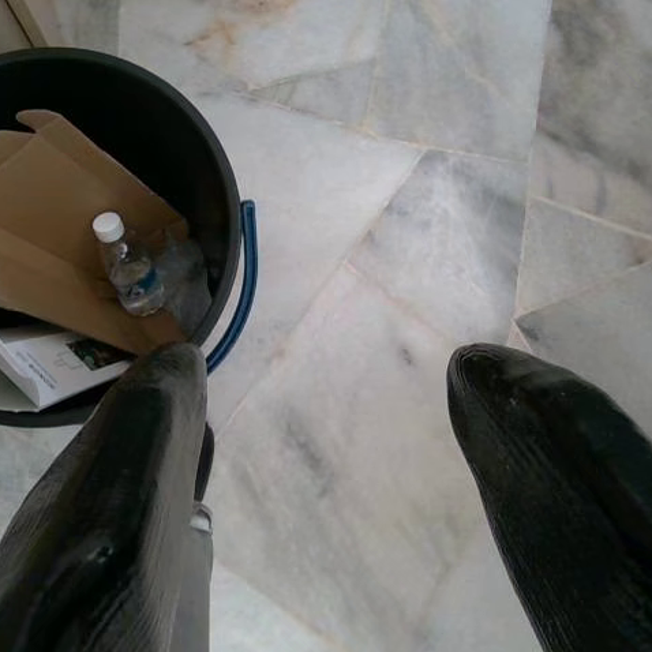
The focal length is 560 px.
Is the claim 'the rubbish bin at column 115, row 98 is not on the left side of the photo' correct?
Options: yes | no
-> no
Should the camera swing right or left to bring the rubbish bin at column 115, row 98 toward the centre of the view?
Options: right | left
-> left
